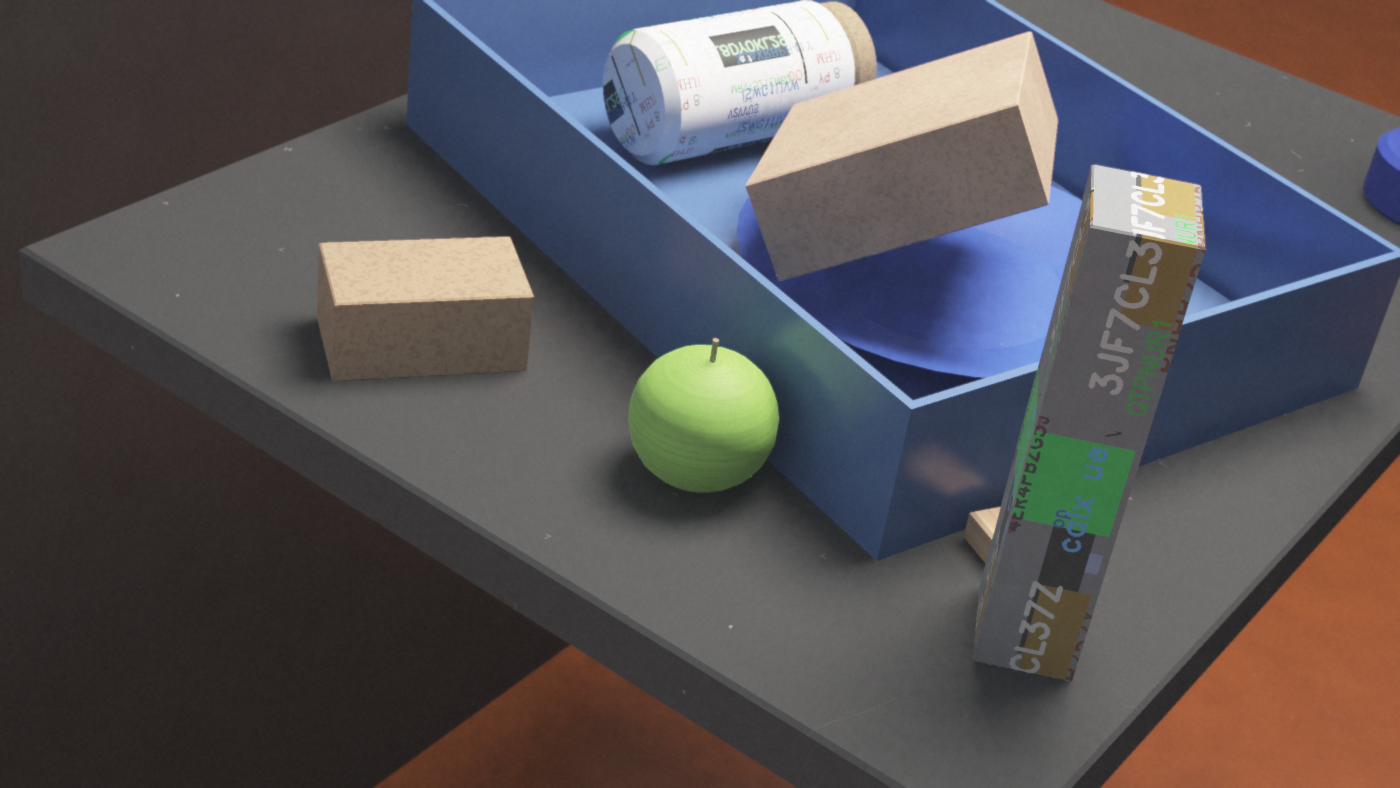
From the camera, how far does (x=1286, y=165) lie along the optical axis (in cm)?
117.9

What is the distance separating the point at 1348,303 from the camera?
3.075 ft

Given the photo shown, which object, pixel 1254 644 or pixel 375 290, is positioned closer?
pixel 375 290

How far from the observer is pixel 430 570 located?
1.627 m

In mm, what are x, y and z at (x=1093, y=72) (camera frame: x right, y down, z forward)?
(206, -168, 1075)

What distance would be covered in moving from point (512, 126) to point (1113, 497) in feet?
1.270

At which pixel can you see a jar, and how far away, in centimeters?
(729, 76), 104.6 centimeters

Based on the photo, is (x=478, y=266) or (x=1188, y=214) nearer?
(x=1188, y=214)

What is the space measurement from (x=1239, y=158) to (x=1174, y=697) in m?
0.315

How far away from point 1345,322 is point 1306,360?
26 millimetres

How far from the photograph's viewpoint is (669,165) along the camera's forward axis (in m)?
1.076

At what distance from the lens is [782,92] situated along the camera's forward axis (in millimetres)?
1067

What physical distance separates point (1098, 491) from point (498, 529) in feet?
0.776

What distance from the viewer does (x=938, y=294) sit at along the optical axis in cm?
99.4

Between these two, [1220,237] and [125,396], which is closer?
[1220,237]

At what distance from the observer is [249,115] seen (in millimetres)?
1232

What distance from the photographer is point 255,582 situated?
4.739 ft

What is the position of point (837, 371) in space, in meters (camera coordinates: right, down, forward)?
(0.055, -0.009, 0.819)
